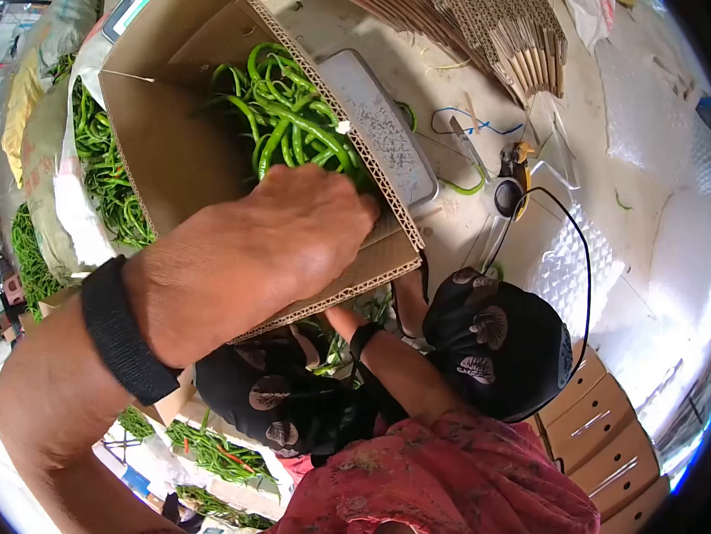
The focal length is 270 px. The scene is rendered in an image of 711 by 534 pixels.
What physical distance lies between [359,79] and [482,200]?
1.172 ft

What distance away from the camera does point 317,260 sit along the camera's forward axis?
0.427 feet

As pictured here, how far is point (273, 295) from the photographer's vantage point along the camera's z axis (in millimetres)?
113

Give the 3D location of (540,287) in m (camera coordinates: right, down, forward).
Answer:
(0.439, 0.053, 0.537)

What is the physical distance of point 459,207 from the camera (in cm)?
55.8

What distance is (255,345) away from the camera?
333 mm

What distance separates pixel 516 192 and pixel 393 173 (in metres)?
0.289

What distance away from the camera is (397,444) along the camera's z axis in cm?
23.3

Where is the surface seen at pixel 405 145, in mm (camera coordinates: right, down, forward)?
(92, -213, 448)

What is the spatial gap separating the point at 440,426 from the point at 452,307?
0.549ft

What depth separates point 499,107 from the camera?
0.462 metres

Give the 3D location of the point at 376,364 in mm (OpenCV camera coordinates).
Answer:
(31, 137, 367)

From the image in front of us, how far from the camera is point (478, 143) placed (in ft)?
1.643

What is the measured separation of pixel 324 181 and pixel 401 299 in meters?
0.448

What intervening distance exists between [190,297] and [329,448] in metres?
0.364

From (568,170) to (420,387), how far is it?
0.594 metres

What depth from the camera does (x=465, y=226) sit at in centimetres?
57.0

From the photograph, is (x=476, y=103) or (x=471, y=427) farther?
(x=476, y=103)

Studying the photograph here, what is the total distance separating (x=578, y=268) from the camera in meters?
0.530
